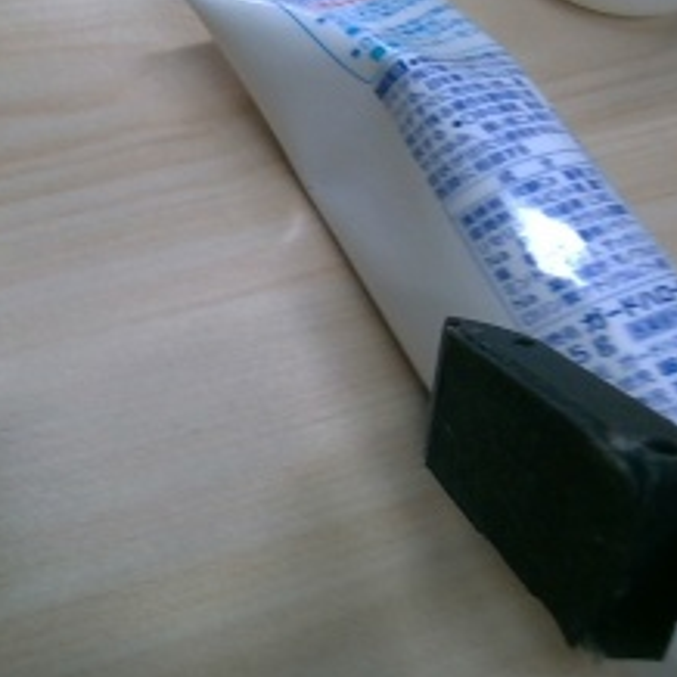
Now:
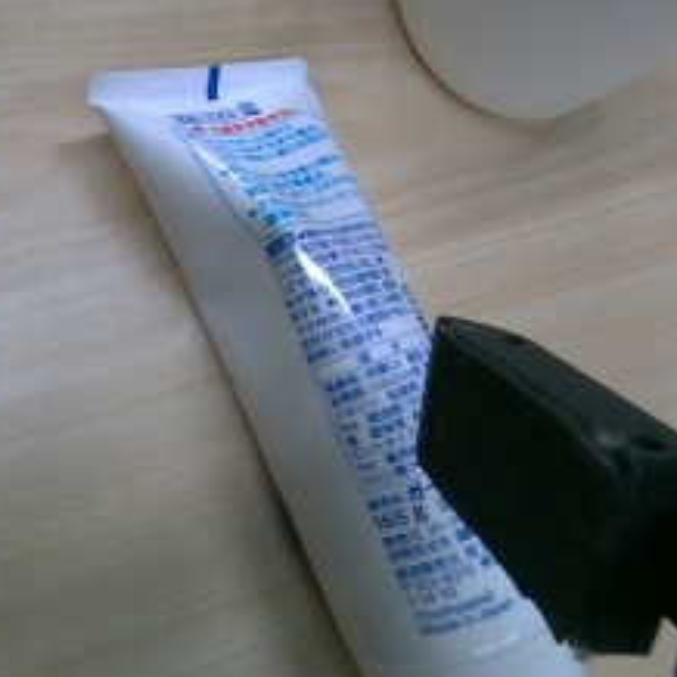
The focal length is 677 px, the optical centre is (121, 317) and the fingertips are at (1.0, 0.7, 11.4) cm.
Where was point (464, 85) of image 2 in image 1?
out of view
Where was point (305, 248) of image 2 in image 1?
[420, 73]
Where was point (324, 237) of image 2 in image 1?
[443, 63]
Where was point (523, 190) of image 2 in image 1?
[654, 87]
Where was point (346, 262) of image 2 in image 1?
[473, 83]
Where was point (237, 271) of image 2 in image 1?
[346, 128]
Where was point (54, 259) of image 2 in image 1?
[146, 153]
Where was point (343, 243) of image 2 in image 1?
[467, 68]
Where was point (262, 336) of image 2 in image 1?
[380, 192]
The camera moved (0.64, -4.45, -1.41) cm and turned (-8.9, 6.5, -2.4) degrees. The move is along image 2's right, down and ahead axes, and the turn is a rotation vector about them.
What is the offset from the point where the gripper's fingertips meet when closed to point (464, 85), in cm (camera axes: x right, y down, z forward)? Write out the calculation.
Match in image 1: out of view, so can't triangulate
Estimated depth ≈ 18.1 cm
Right of the camera ≈ 9.3 cm
Down from the camera ≈ -6.3 cm
From the fingertips = (right, down, depth) − fingertips = (9.3, -6.3, 18.1) − (1.0, 0.7, 11.4) = (8.3, -7.0, 6.7) cm
Between the fingers? no
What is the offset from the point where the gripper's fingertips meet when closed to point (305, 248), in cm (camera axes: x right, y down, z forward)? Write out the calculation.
Match in image 1: (420, 73)
Lens distortion: small
Without the rotation = (420, 73) rotated by (8.9, -6.5, 2.4) degrees = (361, -28)
Disparity in y = -28 − 248 = -276 px
Pixels from centre = -28 − 317 = -345 px
Depth = (focal length × move down − pixels from centre × move ahead) / disparity = (677 × (-4.45) − (-345) × (-1.41)) / (-276) = (-3012.65 − 486.45) / (-276) = -3499.1 / (-276) = 12.7 cm
Right of the camera = (x − centre x) × depth / focal length = (305 − 121) × 12.7 / 677 = 3.5 cm
Down from the camera = (y − centre y) × depth / focal length = (248 − 317) × 12.7 / 677 = -1.3 cm
From the fingertips = (right, down, depth) − fingertips = (3.5, -1.3, 12.7) − (1.0, 0.7, 11.4) = (2.5, -2.0, 1.3) cm
Between the fingers? no
